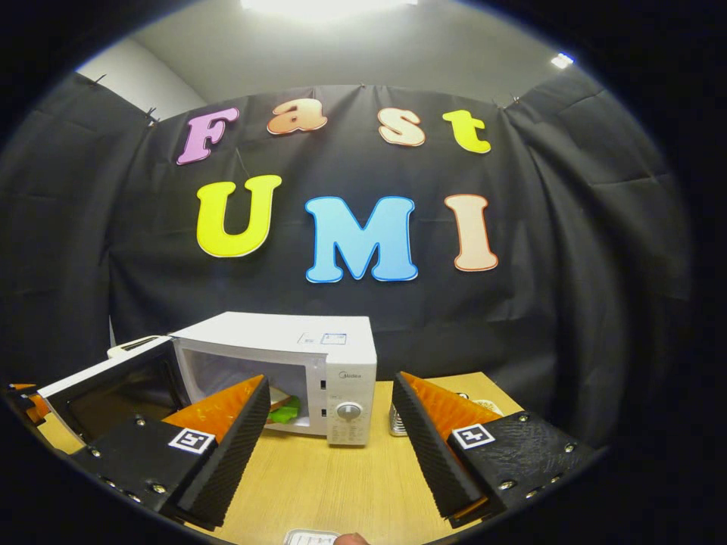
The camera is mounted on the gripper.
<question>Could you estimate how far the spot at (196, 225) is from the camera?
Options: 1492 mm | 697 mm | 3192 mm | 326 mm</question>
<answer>697 mm</answer>
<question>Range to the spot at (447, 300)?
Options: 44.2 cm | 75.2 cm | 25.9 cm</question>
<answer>75.2 cm</answer>
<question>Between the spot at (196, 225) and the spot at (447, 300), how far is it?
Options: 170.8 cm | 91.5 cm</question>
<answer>91.5 cm</answer>
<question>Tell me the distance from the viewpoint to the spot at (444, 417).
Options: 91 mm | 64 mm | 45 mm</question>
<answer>91 mm</answer>
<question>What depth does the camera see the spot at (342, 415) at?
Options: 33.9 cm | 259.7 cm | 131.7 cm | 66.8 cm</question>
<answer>33.9 cm</answer>
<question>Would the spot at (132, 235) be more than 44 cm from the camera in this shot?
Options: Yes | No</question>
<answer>Yes</answer>
